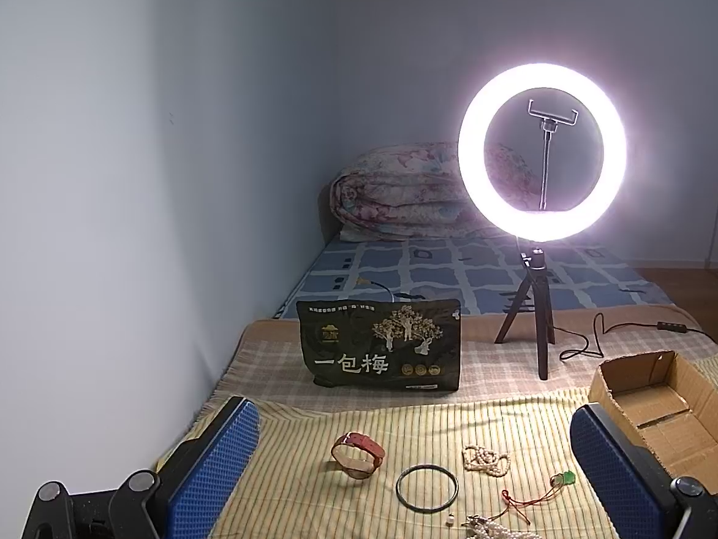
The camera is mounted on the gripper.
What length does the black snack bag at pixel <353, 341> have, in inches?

9.3 in

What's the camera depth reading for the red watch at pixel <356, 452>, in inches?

16.0 in

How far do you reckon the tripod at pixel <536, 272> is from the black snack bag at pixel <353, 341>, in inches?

11.9 in

